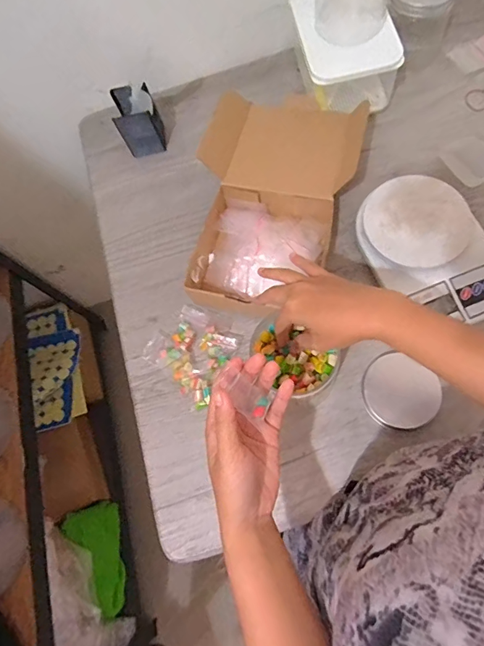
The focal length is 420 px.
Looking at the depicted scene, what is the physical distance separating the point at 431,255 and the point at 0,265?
94.5cm

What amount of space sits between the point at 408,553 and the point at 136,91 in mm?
640

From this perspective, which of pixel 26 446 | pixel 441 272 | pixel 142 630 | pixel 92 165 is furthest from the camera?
pixel 142 630

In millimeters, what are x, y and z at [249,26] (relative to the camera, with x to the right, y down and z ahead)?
(13, -493, 673)

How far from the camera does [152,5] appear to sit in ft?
2.117

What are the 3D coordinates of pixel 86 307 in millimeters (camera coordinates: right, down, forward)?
(-468, -48, 1280)

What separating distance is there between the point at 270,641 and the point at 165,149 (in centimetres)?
64.2

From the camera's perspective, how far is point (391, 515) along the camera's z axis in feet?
1.040

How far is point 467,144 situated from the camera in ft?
1.868

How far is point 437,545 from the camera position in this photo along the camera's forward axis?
241 millimetres

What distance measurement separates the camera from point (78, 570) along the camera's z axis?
1.013 meters

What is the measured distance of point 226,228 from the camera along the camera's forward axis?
0.583 m

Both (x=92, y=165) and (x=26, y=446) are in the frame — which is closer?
(x=92, y=165)

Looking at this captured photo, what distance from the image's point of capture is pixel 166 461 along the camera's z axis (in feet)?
1.708

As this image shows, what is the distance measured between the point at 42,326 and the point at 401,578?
3.976ft

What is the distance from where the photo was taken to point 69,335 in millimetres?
1224

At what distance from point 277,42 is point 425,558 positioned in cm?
76.0

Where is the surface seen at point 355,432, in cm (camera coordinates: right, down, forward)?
(13.8, 13.1, 49.9)

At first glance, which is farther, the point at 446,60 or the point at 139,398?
the point at 446,60

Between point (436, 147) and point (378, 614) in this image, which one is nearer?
point (378, 614)

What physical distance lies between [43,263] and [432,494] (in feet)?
3.565

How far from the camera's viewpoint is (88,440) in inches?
48.80

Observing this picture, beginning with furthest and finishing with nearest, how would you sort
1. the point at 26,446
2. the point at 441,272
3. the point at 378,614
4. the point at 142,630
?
the point at 142,630 > the point at 26,446 > the point at 441,272 > the point at 378,614
